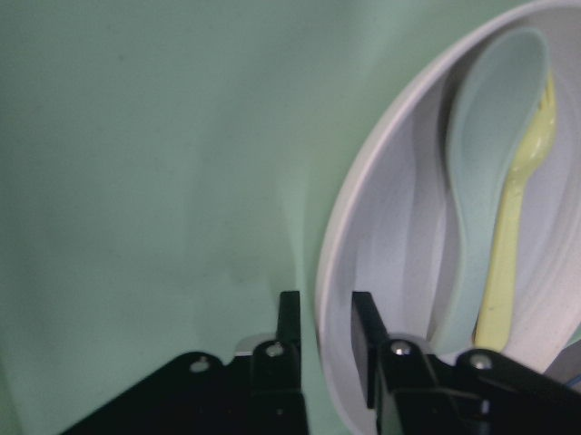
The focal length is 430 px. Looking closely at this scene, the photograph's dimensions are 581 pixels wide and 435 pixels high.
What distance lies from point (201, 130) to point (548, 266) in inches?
8.54

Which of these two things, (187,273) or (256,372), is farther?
(187,273)

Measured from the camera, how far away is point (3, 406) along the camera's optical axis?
0.122m

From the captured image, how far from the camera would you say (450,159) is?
6.58 inches

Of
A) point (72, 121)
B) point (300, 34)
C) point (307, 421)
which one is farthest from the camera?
point (300, 34)

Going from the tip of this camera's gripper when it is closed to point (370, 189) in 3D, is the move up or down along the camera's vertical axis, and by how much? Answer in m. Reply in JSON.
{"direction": "up", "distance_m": 0.049}

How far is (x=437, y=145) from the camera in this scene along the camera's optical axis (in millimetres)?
167

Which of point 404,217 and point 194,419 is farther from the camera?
point 404,217

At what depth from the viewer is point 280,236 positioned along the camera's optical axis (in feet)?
0.510

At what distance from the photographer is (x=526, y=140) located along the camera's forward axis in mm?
182

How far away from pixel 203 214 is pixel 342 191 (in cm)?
5.3

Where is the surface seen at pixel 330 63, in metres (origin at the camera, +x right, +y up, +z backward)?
(0.011, 0.051, -0.142)

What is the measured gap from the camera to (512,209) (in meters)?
0.195

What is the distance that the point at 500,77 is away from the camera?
16.2 centimetres

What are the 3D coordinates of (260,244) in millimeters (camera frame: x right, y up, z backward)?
(-13, -10, -152)

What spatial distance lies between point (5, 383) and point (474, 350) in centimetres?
13.8

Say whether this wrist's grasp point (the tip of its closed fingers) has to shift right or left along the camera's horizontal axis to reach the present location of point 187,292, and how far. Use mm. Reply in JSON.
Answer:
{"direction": "left", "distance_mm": 49}

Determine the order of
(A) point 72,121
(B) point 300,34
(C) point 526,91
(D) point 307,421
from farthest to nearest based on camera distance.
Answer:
(C) point 526,91 → (B) point 300,34 → (A) point 72,121 → (D) point 307,421

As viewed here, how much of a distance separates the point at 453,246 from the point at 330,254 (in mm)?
64

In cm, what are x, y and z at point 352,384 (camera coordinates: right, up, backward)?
(2.4, -7.3, -18.3)

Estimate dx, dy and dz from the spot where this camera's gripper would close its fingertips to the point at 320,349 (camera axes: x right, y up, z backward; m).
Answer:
(-0.003, -0.012, -0.001)

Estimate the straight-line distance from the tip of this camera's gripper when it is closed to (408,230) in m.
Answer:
0.050

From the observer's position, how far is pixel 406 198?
0.558 feet

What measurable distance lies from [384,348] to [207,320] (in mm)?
67

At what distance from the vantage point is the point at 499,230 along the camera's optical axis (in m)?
0.197

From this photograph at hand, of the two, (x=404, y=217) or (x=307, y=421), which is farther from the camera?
(x=404, y=217)

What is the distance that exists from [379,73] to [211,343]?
11.5 centimetres
